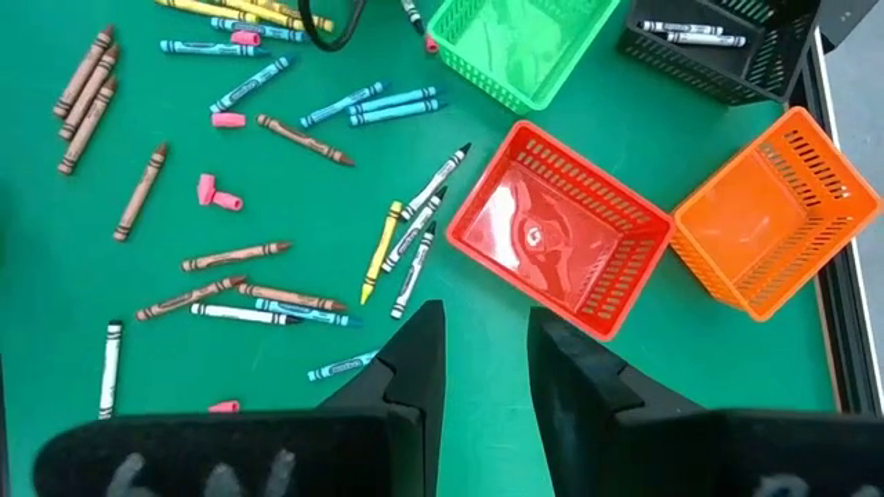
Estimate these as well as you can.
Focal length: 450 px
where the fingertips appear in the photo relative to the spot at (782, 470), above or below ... above
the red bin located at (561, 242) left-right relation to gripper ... right
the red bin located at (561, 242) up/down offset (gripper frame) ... 76 millimetres down
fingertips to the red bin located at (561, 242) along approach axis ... 276 millimetres
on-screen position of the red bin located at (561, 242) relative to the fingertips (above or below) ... above
